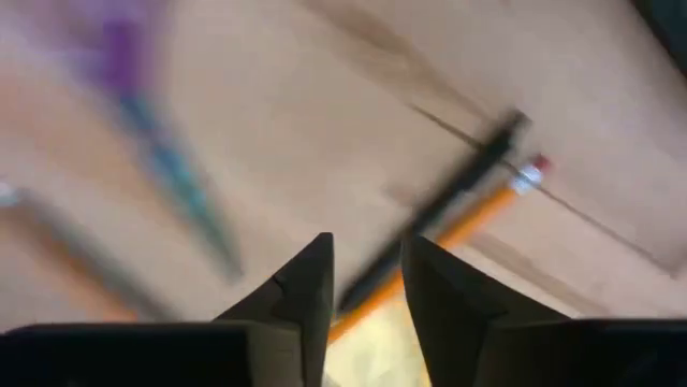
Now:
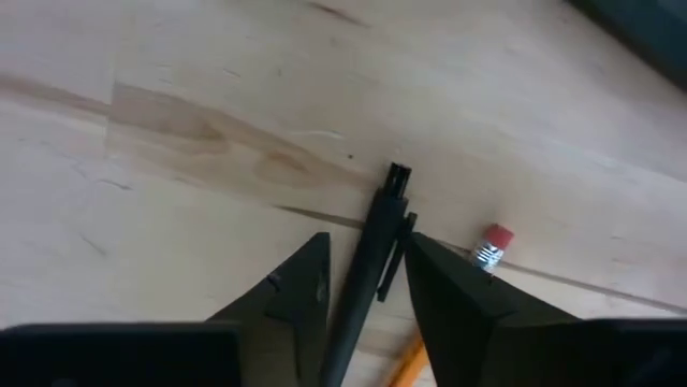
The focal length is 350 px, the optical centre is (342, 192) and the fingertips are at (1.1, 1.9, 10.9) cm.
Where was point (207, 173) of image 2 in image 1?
[367, 66]
